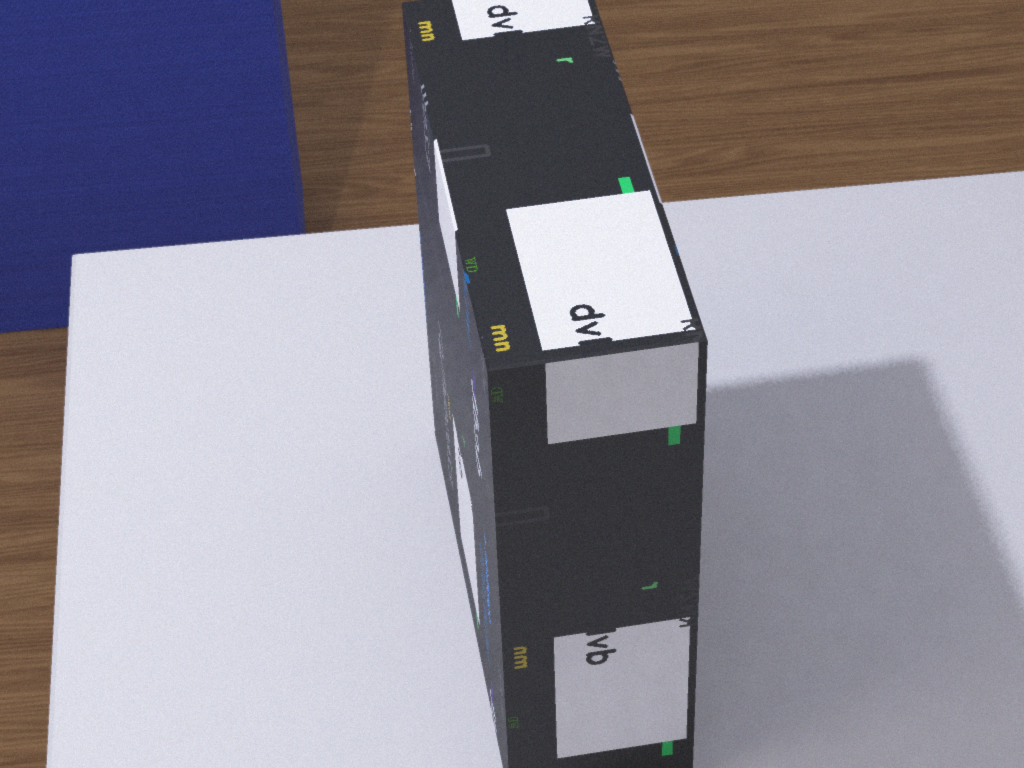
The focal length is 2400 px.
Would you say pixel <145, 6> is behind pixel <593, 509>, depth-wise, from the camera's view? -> Yes.
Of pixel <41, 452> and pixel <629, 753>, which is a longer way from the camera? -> Pixel <41, 452>.
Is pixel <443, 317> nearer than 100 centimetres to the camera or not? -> Yes.
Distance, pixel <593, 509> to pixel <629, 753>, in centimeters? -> 11.4 centimetres.
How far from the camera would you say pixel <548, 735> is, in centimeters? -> 73.1 centimetres.
